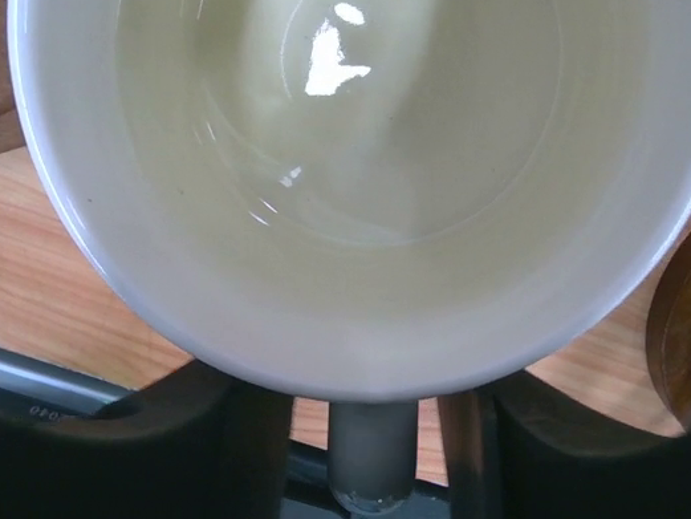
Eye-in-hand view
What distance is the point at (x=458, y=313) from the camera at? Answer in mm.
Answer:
85 millimetres
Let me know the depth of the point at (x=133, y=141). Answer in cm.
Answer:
9 centimetres
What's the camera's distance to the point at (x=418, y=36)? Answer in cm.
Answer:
13 centimetres
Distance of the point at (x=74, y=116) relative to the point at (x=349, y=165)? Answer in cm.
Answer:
6 centimetres
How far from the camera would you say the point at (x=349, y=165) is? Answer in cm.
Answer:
12 centimetres
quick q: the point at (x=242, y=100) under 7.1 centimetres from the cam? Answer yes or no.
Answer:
no
